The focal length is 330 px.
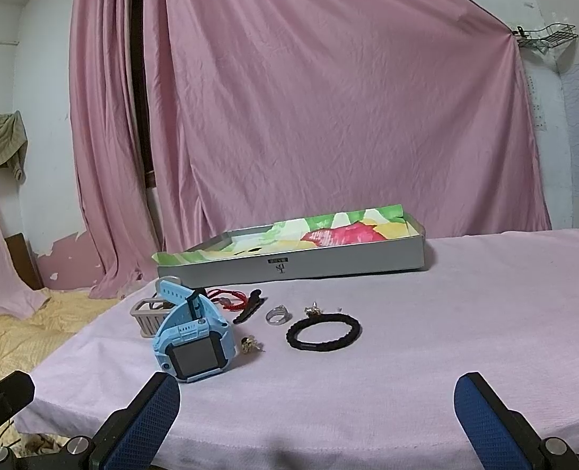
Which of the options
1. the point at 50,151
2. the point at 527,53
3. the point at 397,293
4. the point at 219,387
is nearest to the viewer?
the point at 219,387

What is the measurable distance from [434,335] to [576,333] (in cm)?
11.4

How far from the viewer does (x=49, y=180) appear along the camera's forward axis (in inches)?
70.87

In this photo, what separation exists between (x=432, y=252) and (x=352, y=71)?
98.8 centimetres

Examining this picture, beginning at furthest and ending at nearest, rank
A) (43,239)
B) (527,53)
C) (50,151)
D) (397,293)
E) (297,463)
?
(43,239) > (50,151) > (527,53) > (397,293) > (297,463)

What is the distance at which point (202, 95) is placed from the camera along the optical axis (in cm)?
120.9

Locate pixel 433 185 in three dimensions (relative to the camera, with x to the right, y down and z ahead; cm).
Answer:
(52.2, -19.4, 111.1)

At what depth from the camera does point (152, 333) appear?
28.2cm

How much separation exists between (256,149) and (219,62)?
1.382ft

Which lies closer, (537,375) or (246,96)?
(537,375)

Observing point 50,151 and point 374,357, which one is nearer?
point 374,357

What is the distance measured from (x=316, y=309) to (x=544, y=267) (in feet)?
0.854

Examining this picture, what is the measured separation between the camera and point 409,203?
3.740ft

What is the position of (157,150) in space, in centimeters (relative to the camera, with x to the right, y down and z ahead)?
(-56.1, -37.1, 128.0)

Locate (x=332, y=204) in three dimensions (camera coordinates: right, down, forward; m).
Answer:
(0.158, -0.113, 1.200)

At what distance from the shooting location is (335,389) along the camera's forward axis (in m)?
0.172

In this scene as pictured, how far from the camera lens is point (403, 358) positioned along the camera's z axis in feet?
0.619

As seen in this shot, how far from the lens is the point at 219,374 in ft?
0.681

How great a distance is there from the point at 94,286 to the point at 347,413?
2.050m

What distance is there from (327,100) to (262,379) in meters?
1.158

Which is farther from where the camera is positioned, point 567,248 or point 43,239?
point 43,239

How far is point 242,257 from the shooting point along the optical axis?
37.5 cm

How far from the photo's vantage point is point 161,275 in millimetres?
417
